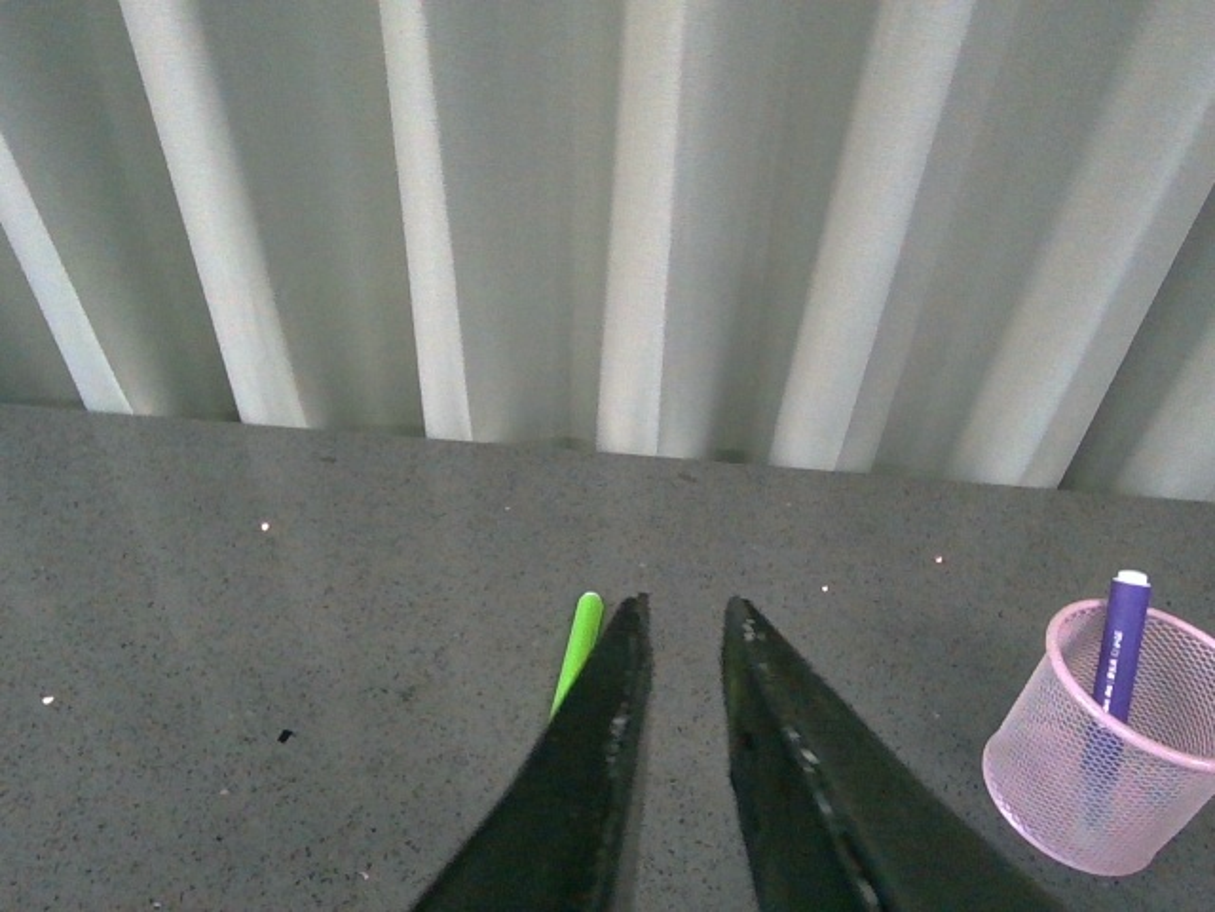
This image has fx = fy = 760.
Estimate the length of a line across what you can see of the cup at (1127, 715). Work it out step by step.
Actual size ≈ 12.8 cm
Opposite edges: (1053, 858), (1177, 621)
Size in the image = √((1177 - 1053)² + (858 - 621)²) = 267 px
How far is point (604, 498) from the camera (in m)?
0.573
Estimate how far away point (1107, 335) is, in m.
0.540
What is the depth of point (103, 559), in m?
0.492
